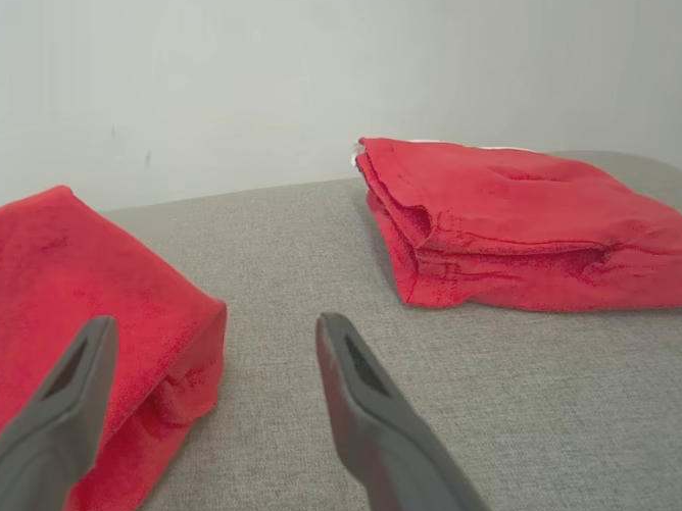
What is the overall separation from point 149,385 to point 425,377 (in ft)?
0.402

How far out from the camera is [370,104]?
0.601 m

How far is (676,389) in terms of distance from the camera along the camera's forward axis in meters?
0.227

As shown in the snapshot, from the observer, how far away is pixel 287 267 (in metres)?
0.308

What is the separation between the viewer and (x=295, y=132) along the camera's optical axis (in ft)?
1.964

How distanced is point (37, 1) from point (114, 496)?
1.751 feet

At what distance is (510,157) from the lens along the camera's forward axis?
1.176 feet

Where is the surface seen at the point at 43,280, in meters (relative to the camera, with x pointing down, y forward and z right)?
(0.008, 0.169, -0.109)

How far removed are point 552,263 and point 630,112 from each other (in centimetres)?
47.9

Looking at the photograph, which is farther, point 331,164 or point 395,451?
point 331,164

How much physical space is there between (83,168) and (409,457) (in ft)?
1.971

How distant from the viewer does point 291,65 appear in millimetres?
567

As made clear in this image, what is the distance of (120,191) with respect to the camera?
1.927ft

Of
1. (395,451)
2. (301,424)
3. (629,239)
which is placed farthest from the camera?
(629,239)

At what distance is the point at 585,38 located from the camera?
24.12 inches

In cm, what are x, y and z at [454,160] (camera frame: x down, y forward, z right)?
(-5.6, 33.1, 6.7)

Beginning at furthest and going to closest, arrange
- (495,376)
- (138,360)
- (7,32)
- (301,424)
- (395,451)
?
1. (7,32)
2. (495,376)
3. (301,424)
4. (138,360)
5. (395,451)

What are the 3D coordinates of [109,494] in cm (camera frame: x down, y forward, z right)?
(8.8, 16.3, -8.4)

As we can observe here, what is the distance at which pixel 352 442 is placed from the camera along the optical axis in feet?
0.283

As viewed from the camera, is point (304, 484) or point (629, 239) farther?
point (629, 239)

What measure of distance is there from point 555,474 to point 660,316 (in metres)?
0.116

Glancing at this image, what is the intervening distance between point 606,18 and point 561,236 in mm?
451
